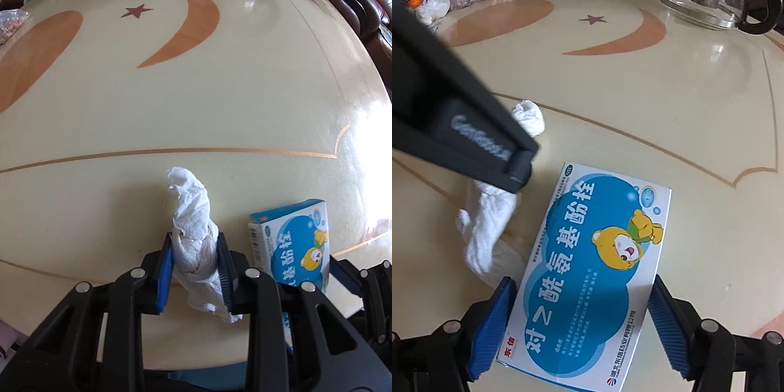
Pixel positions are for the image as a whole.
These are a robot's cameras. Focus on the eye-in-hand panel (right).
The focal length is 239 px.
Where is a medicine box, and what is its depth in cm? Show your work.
Pixel: (583, 279)
Endpoints: (529, 259), (649, 299)
Apparent size = sqrt((649 - 529)^2 + (299 - 259)^2) = 126 px
Real size: about 5.8 cm
Depth = focal length * real size / apparent size = 239 * 5.8 / 126 = 11.0 cm
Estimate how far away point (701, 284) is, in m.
0.129
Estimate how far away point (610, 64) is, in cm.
20.3
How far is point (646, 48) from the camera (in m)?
0.214
